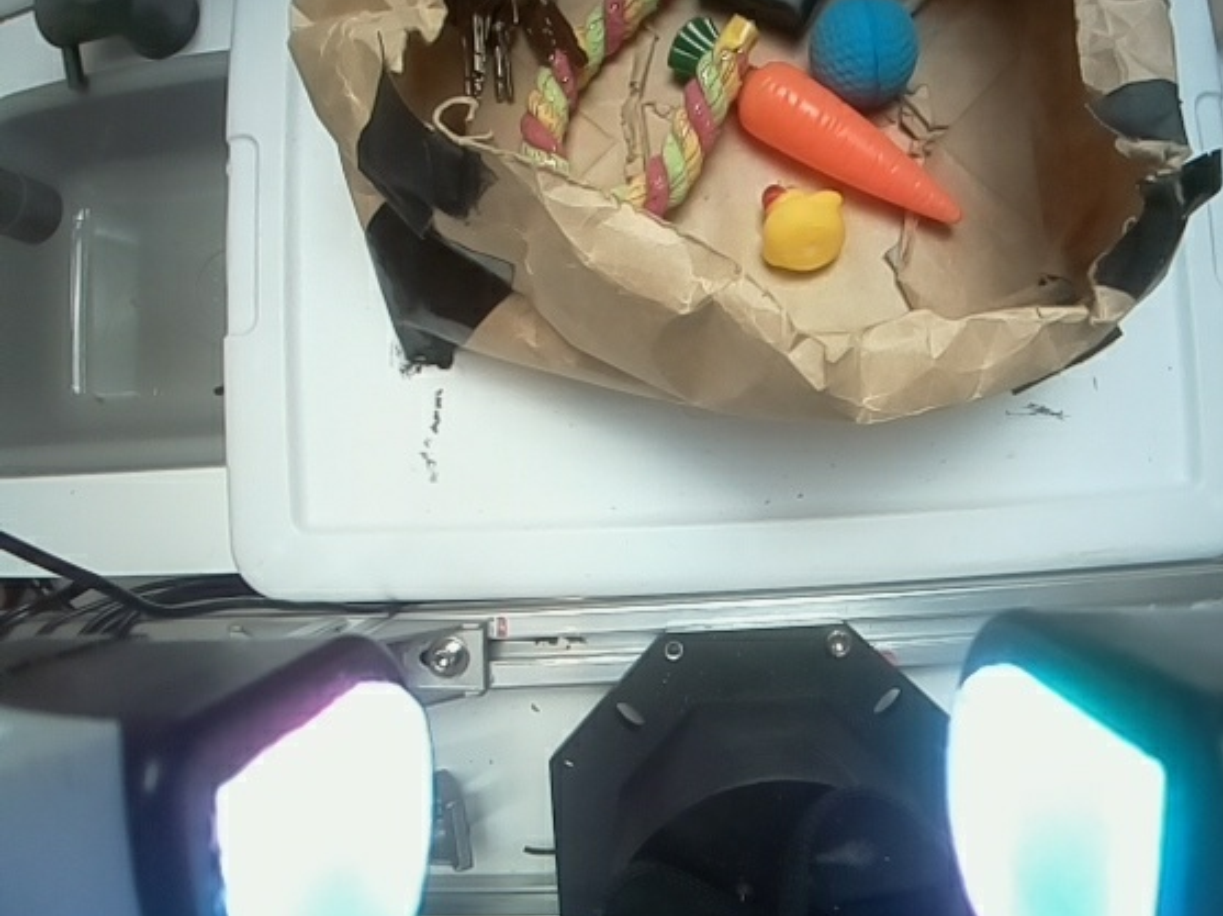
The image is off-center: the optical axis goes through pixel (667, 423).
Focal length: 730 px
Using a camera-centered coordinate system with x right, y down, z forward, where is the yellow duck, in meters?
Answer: (0.051, -0.073, 0.271)
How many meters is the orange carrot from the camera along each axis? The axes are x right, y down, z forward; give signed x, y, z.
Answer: (0.067, -0.104, 0.270)
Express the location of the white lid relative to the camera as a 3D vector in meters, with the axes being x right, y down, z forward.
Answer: (0.022, 0.026, 0.281)
